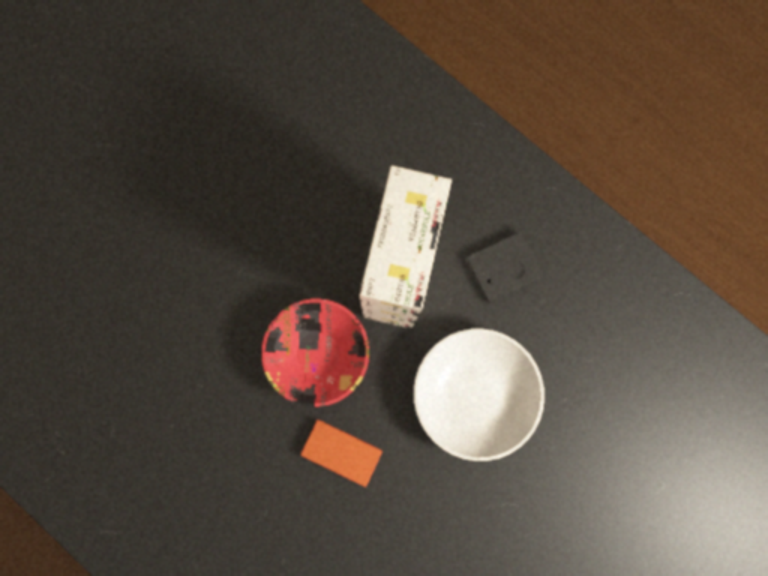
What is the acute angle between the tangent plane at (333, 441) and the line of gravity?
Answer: Approx. 90°
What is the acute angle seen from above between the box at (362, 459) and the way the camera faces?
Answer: Approx. 68°
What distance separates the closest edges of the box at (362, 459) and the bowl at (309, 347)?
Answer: Approx. 30 millimetres
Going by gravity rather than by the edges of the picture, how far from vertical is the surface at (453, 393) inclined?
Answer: Approx. 89°
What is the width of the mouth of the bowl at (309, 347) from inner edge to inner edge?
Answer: Approx. 122 millimetres
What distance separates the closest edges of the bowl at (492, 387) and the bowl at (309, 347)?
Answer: Approx. 61 millimetres
